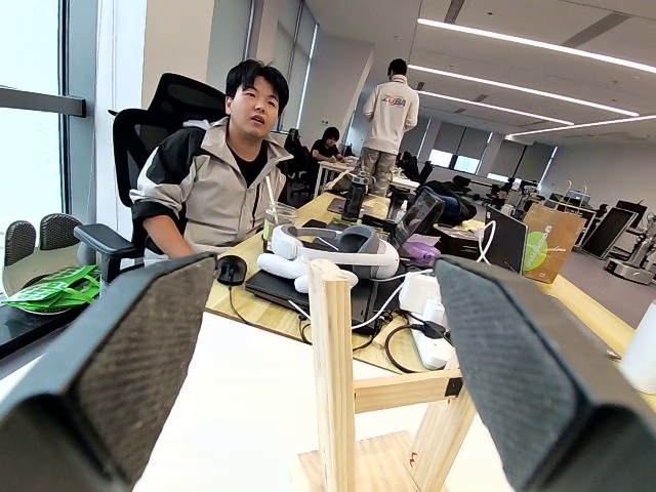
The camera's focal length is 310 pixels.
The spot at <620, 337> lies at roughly eighty-one centimetres from the camera.
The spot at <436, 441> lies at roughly twenty-nine centimetres from the camera.
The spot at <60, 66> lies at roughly one hundred twenty-three centimetres from the camera.
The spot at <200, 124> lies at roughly one hundred centimetres from the camera.
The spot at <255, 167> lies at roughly one hundred six centimetres from the camera.
